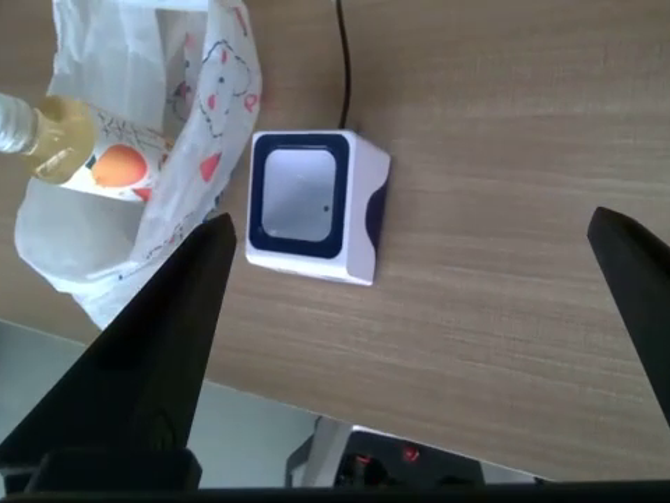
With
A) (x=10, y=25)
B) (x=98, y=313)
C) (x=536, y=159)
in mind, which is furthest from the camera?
(x=10, y=25)

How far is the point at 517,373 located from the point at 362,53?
29.3 cm

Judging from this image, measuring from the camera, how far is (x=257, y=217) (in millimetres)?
352

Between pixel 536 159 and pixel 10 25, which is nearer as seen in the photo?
pixel 536 159

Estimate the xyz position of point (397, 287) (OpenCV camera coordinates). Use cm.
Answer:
(4.8, 2.7, 34.6)

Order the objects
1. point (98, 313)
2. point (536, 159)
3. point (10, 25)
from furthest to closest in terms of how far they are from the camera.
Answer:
point (10, 25)
point (98, 313)
point (536, 159)

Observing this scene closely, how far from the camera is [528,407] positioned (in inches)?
11.35

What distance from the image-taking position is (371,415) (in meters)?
0.340

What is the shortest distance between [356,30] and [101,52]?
0.860 feet

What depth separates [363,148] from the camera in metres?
0.333

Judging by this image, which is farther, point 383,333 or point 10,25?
point 10,25

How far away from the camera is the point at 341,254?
1.054 feet

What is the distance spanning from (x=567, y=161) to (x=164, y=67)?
1.283ft

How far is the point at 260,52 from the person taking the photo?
1.492ft

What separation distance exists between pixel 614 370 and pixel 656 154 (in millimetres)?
142

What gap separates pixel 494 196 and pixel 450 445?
0.588 ft

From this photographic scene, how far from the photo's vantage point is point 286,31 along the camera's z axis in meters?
0.442

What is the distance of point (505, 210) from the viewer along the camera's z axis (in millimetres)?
314

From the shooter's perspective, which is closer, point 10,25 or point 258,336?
point 258,336

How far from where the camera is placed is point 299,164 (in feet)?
1.127

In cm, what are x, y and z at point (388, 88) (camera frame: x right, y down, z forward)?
(4.6, -13.7, 37.7)

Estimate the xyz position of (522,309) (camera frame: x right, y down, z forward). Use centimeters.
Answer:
(12.8, 4.0, 29.9)

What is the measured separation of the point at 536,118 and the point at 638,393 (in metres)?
0.196
